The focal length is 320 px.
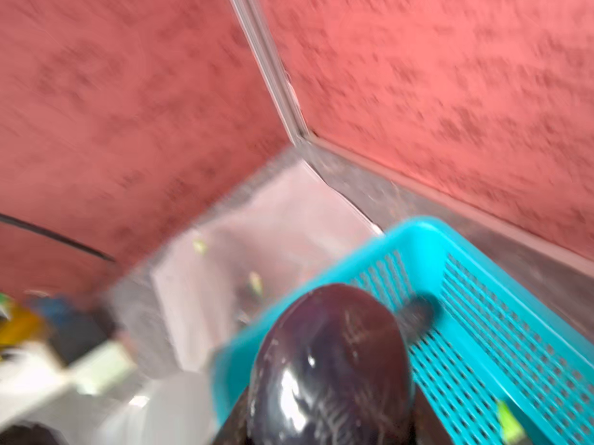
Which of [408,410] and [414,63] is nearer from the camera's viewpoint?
[408,410]

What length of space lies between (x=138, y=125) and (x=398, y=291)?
52.4 cm

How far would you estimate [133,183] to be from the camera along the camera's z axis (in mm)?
647

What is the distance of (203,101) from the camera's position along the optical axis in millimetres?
653

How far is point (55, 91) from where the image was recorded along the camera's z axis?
21.03 inches

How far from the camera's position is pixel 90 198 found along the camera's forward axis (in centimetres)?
61.9

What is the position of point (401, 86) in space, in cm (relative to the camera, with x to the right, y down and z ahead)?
(14.5, -17.4, 43.2)

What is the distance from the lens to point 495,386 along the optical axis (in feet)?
0.963

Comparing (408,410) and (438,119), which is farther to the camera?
(438,119)

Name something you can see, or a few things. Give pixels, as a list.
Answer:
- eggplant [329, 371]

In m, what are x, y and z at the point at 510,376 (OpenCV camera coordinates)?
(0.198, 0.133, 0.280)

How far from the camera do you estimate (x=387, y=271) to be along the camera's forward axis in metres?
0.339

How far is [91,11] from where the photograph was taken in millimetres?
518

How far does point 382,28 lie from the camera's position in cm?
39.6

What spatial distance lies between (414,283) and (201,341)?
30.3 centimetres

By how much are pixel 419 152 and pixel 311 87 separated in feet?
0.869

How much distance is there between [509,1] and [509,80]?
0.222ft

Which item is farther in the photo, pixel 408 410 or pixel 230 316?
pixel 230 316
